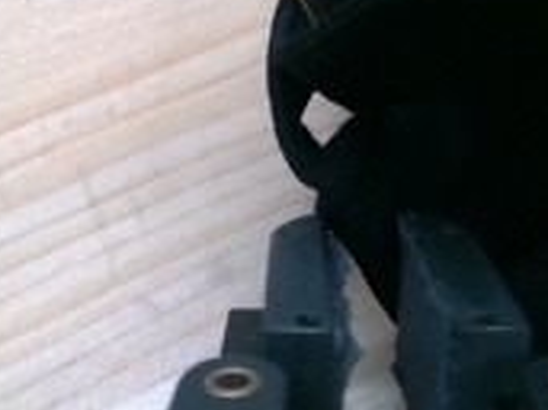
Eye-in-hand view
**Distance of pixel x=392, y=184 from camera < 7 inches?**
yes

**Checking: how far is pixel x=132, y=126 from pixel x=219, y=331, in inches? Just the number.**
2.3

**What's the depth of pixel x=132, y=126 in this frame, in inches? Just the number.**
6.8

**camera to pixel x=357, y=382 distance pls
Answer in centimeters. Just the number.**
12.5

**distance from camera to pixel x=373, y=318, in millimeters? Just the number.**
131

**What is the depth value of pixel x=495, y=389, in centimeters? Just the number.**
7.5

